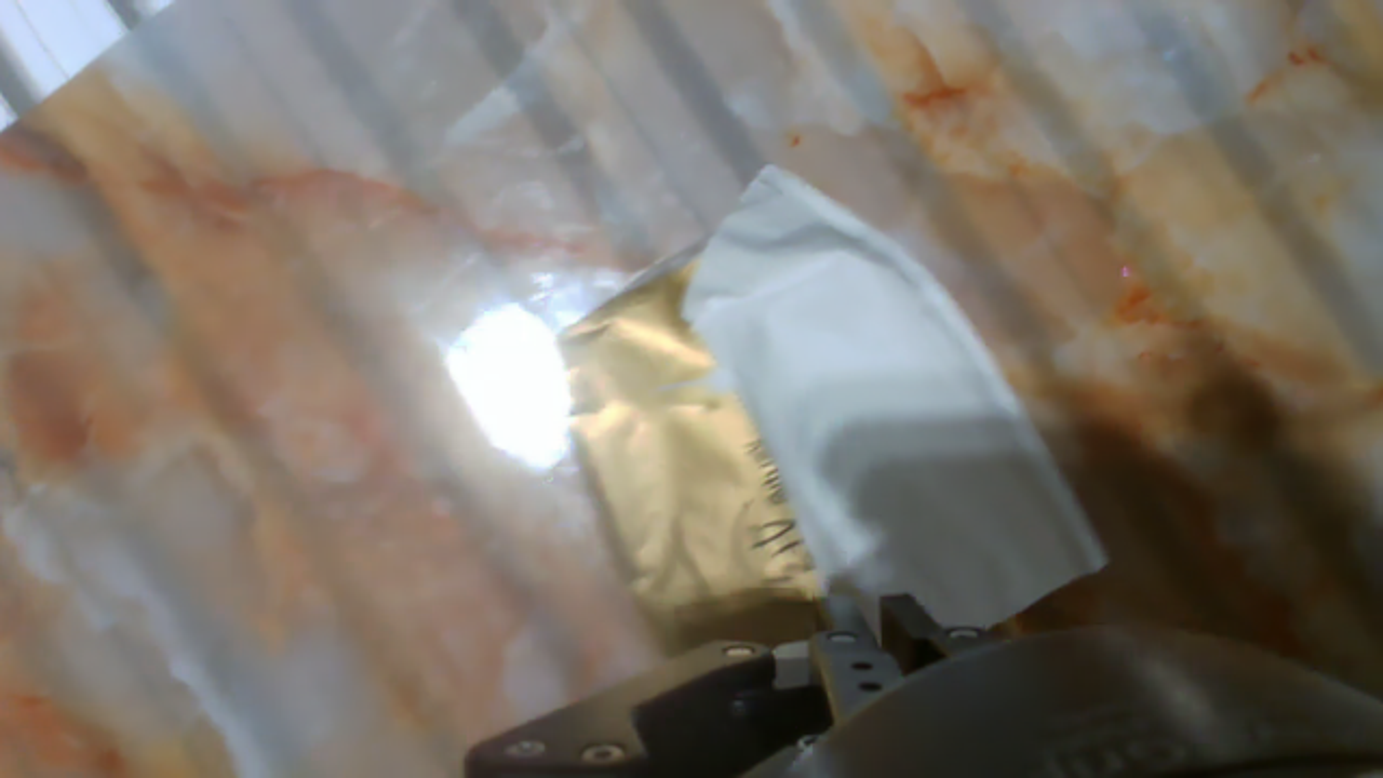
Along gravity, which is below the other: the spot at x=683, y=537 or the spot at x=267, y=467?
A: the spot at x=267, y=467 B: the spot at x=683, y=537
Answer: A
